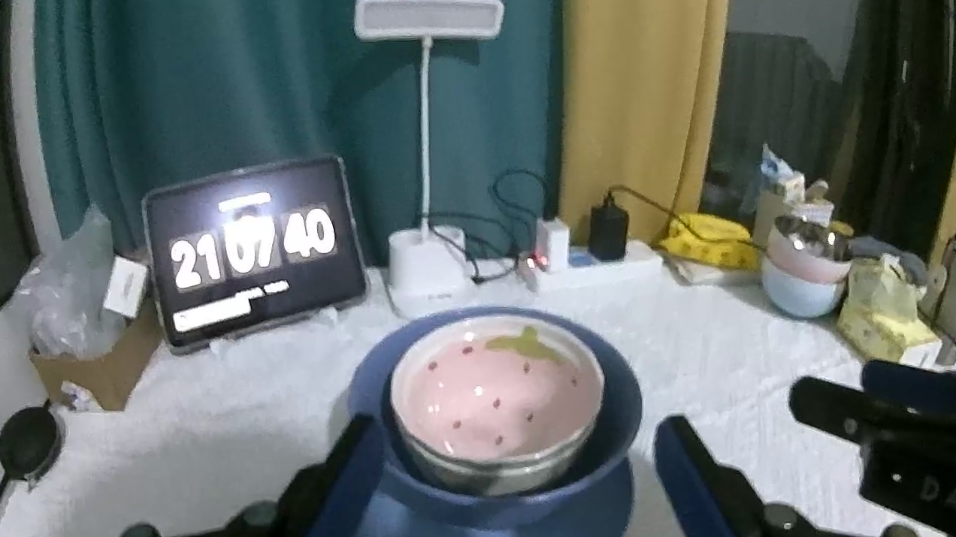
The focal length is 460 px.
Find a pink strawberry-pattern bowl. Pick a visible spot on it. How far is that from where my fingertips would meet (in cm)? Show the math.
Where the fingertips would meet: at (514, 425), depth ≈ 13.1 cm
Pink strawberry-pattern bowl: at (495, 402), depth ≈ 31.3 cm
Forward = object depth − fingertip depth = 31.3 − 13.1 = 18.2 cm
Right of the fingertips ≈ -1.3 cm
Down from the fingertips ≈ 3.2 cm
Distance = √(forward² + right² + down²) = √(18.2² + (-1.3)² + 3.2²) = 18.5 cm
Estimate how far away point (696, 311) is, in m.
0.539
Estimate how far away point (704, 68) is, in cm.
51.4
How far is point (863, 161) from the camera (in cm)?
100.3
